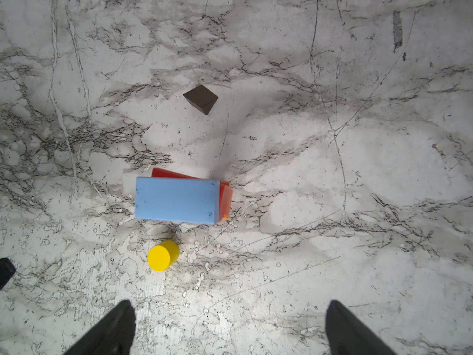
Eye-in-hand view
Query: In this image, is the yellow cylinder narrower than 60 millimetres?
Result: yes
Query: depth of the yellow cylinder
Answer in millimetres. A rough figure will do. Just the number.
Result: 267
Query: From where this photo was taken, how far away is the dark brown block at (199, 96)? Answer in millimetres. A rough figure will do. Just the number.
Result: 277
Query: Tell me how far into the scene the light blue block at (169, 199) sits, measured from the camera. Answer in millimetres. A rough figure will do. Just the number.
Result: 156
